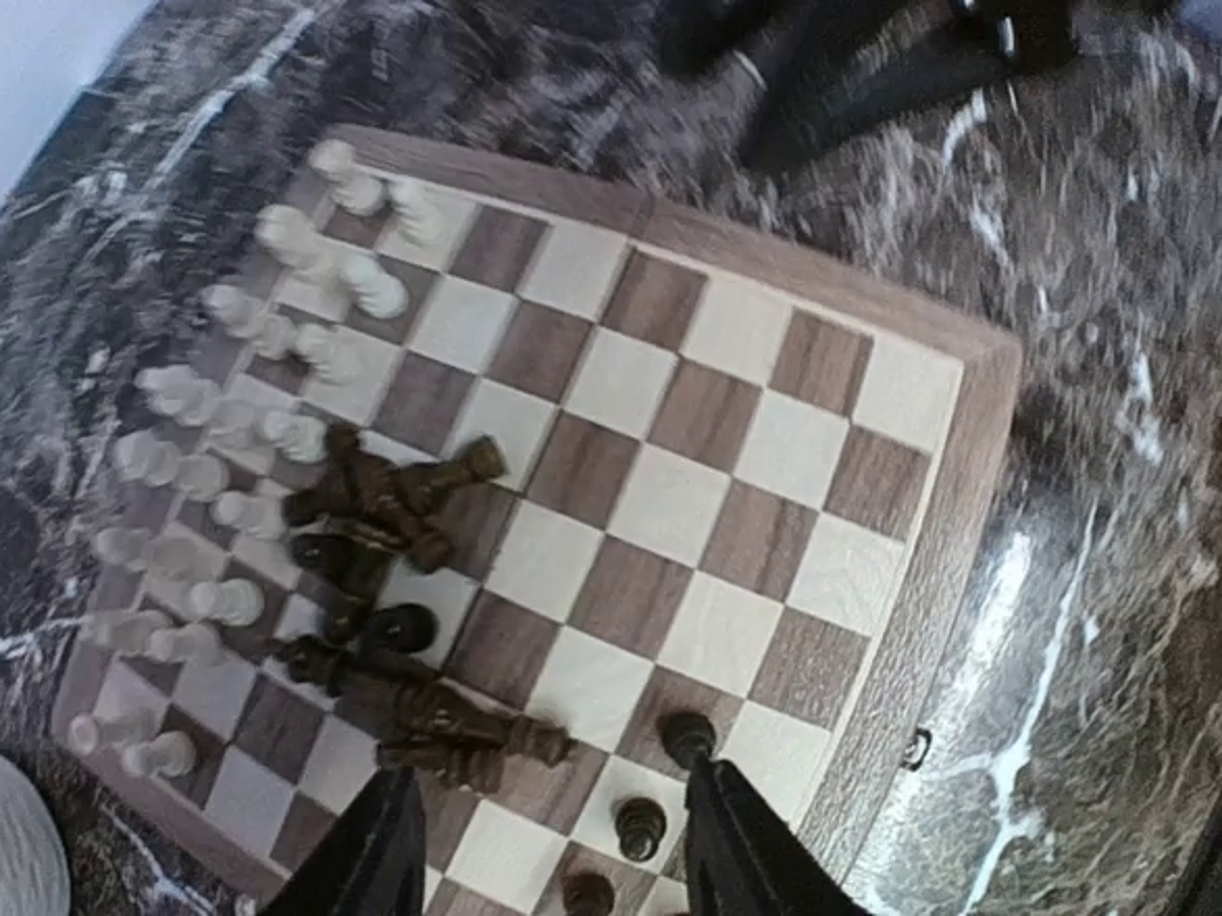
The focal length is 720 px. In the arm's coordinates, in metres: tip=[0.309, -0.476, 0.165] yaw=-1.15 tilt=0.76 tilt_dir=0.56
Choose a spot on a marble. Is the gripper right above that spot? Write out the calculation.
Marble: pixel (1052, 207)
Going straight down, the gripper lands at: (605, 723)
Gap right in the image ≈ 0.203 m
Gap up in the image ≈ 0.183 m
Image right, in the arm's axes = (cos(yaw), sin(yaw)) = (cos(-1.15), sin(-1.15)) = (0.408, -0.913)
Image up, in the arm's axes = (-sin(yaw), cos(yaw)) = (0.913, 0.408)
Move = gap right × image right + gap up × image up = 0.203 × (0.408, -0.913) + 0.183 × (0.913, 0.408) = (0.250, -0.111) m
Goal = tip + move = (0.309, -0.476) + (0.250, -0.111) = (0.559, -0.587) m
Length of the move = √(0.250² + (-0.111)²) = 0.274 m
Lined up (within 0.02 m)? 0.274 ≥ 0.02, so no
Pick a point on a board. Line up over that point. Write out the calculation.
Board: pixel (748, 431)
Going straight down, the gripper lands at: (605, 723)
Gap right in the image ≈ 0.048 m
Gap up in the image ≈ 0.087 m
Image right, in the arm's axes = (cos(yaw), sin(yaw)) = (cos(-1.15), sin(-1.15)) = (0.408, -0.913)
Image up, in the arm's axes = (-sin(yaw), cos(yaw)) = (0.913, 0.408)
Move = gap right × image right + gap up × image up = 0.048 × (0.408, -0.913) + 0.087 × (0.913, 0.408) = (0.099, -0.008) m
Goal = tip + move = (0.309, -0.476) + (0.099, -0.008) = (0.408, -0.484) m
Length of the move = √(0.099² + (-0.008)²) = 0.099 m
Already lined up (within 0.02 m)? 0.099 ≥ 0.02, so no
